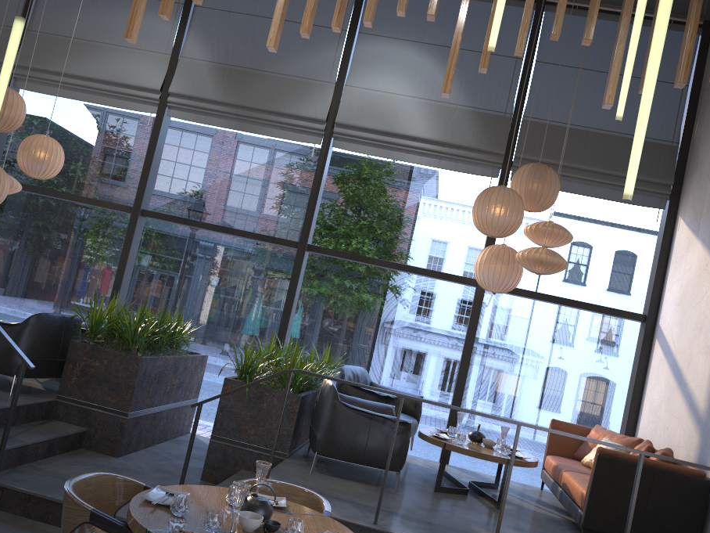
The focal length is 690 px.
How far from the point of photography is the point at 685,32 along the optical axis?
16.5 ft

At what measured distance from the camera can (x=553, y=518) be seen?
5921mm

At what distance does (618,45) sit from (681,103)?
3.16 meters

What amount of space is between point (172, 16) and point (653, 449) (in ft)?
23.3

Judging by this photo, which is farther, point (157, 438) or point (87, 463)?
point (157, 438)

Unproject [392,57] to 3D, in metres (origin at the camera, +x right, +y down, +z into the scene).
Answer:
(0.43, -2.43, 8.10)

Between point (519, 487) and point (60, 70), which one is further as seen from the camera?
point (60, 70)

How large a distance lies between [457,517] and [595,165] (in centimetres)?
429

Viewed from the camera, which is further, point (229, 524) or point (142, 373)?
point (142, 373)

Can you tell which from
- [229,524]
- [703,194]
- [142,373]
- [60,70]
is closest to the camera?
[229,524]

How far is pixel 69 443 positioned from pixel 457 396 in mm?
3923

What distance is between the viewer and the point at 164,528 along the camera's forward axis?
2866 mm

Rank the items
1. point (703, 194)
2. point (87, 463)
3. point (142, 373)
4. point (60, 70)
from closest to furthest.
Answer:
point (87, 463) → point (142, 373) → point (703, 194) → point (60, 70)

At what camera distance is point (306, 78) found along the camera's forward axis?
26.9 feet

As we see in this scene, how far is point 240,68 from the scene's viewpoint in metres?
8.30

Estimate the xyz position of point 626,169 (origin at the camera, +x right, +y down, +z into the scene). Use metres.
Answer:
(2.95, -1.05, 7.59)

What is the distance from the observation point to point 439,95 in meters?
7.98

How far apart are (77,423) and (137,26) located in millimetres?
3441

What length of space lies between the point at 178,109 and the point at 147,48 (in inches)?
34.8

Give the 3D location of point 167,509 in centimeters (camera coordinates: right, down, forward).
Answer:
(-85, 110, 313)

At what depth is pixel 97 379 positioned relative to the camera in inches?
242

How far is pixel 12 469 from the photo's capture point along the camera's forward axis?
506 cm

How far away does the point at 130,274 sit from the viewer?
27.2ft
